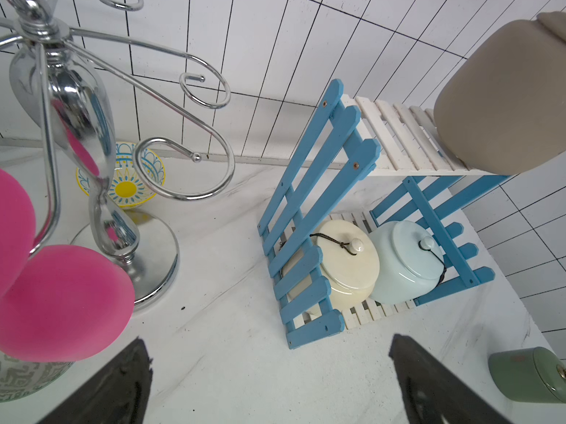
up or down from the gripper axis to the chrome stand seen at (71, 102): Up.
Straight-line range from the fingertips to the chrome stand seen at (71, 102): 175 mm.
